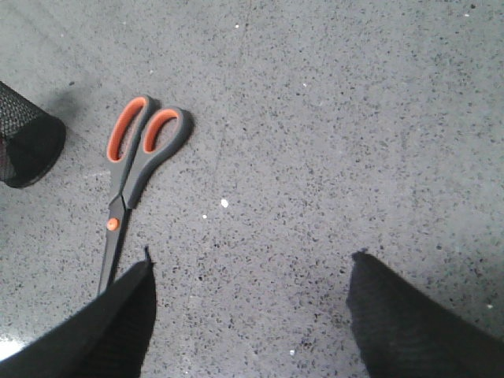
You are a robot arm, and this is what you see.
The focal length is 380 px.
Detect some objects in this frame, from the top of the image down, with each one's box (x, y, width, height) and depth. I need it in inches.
- black mesh pen holder: [0, 82, 65, 105], 14.0 in
- gray and orange scissors: [98, 96, 94, 199], 12.9 in

